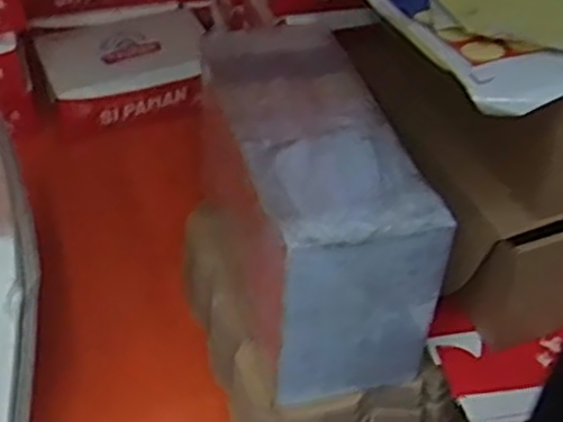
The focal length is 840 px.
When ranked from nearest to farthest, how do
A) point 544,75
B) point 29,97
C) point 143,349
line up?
point 544,75 → point 143,349 → point 29,97

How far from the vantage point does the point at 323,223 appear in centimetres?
48.5

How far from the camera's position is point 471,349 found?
60.2 cm

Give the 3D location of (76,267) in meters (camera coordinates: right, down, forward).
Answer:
(-0.172, 0.048, 0.711)

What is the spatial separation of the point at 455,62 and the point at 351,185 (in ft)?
0.313

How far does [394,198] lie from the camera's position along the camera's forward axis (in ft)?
1.651

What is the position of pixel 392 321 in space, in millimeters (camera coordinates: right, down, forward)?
(71, 71, 533)

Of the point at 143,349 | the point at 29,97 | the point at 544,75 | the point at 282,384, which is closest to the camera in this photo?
the point at 544,75

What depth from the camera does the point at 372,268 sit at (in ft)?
1.628

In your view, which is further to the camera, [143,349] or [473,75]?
[143,349]

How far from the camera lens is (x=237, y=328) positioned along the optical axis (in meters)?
0.628

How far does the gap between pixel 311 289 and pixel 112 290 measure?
26.2 cm

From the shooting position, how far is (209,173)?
2.422 feet

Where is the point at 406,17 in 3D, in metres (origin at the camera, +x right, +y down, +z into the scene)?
(0.081, -0.126, 0.542)

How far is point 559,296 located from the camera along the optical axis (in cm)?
60.0

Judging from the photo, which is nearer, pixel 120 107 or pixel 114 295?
pixel 114 295

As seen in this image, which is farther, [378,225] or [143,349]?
[143,349]

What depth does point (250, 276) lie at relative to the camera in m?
0.622

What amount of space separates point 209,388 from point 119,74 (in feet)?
1.192

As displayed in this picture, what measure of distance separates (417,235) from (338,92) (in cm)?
15.0

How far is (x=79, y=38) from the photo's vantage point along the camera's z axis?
2.962 ft

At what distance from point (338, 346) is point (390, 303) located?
1.84 inches
